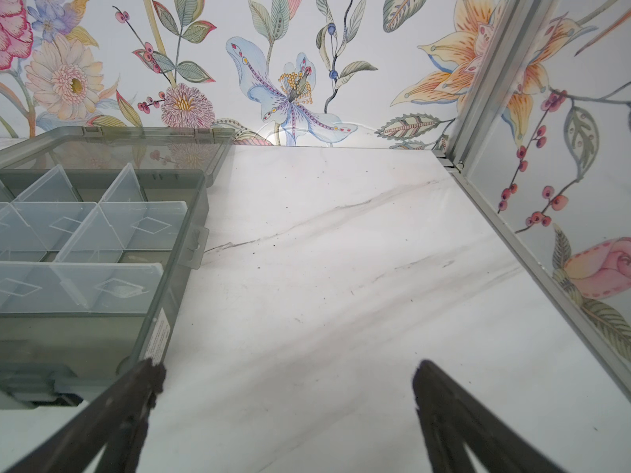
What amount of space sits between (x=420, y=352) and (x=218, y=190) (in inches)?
10.51

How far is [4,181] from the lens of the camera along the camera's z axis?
0.238 meters

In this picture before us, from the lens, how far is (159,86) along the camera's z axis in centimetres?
39.6

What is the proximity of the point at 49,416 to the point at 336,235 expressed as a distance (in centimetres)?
25.4

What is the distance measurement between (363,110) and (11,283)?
47.1 centimetres

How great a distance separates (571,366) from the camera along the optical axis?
217 mm

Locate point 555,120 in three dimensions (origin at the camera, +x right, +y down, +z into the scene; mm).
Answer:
(275, -126, 338)

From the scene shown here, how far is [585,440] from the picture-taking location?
0.185m

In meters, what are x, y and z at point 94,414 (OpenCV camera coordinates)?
(-0.057, 0.043, 0.064)

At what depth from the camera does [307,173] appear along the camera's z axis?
1.211 ft

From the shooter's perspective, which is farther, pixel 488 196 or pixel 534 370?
pixel 488 196

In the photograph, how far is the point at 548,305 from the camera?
253 mm

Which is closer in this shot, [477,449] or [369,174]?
[477,449]

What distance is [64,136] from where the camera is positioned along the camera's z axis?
382 millimetres

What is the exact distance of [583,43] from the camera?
31.1cm

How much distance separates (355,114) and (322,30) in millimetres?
130
